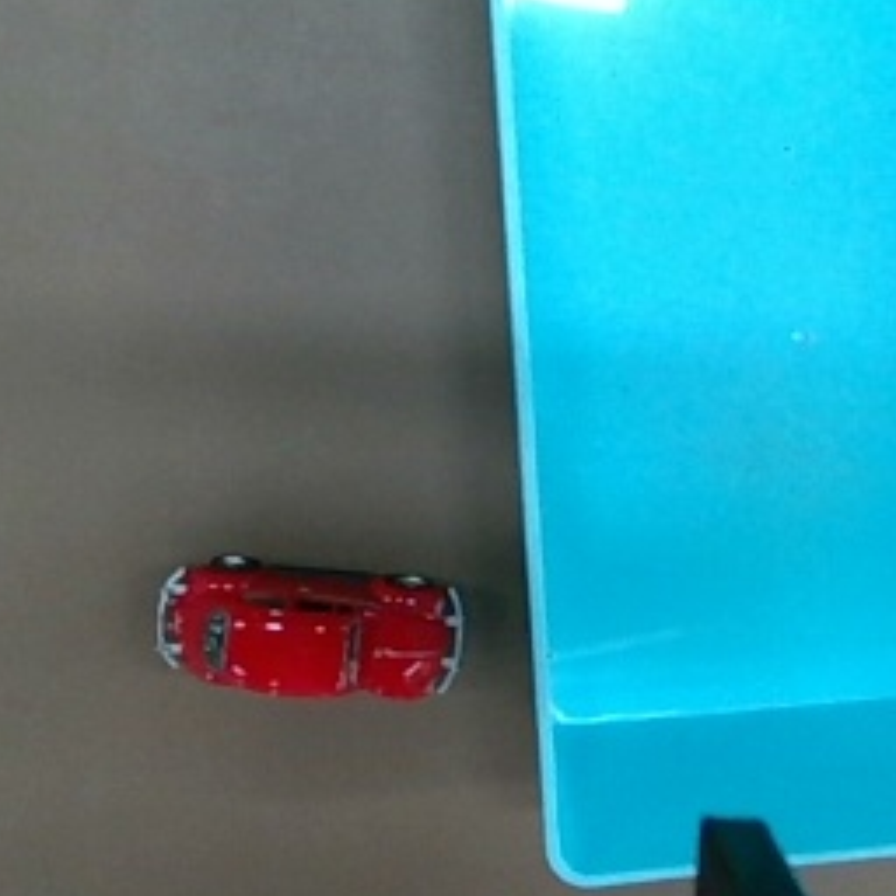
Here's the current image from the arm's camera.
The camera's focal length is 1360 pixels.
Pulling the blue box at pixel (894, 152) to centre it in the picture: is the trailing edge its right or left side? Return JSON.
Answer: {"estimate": "right"}
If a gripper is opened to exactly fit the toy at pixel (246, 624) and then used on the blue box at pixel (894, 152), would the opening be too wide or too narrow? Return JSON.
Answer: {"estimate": "too narrow"}
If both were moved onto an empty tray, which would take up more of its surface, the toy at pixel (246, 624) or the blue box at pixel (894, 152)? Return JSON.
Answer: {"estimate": "the blue box"}
